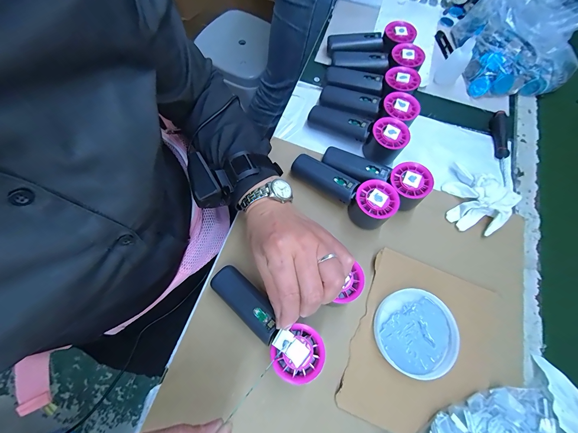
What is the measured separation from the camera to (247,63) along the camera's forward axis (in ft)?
2.978

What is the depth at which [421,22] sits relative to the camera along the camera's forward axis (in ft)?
1.981

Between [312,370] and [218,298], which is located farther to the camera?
[218,298]

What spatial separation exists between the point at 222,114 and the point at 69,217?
21.1cm

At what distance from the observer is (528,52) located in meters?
0.508

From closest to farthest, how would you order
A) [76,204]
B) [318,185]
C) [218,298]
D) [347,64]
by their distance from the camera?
[76,204], [218,298], [318,185], [347,64]

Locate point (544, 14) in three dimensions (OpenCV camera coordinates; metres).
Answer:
(0.465, -0.368, 0.493)

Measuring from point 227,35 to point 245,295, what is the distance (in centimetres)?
93.4

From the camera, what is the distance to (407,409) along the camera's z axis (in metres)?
0.316

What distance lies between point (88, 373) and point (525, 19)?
1.480 m

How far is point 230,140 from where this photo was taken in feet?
1.077

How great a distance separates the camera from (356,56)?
19.30 inches

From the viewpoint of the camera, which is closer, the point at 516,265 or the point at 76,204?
the point at 76,204

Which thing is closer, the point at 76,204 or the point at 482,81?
the point at 76,204

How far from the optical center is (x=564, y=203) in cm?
61.2

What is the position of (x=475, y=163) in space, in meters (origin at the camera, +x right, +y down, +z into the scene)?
(0.308, -0.087, 0.448)

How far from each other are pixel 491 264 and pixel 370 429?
0.886 ft

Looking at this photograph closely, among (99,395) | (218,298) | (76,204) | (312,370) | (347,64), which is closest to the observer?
(76,204)

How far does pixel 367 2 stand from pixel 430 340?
0.697 m

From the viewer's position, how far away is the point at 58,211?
18.0 cm

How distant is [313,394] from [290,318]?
0.143 metres

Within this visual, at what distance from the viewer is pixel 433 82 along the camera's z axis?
52.3 centimetres

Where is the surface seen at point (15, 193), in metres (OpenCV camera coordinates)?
(-0.160, -0.013, 0.158)
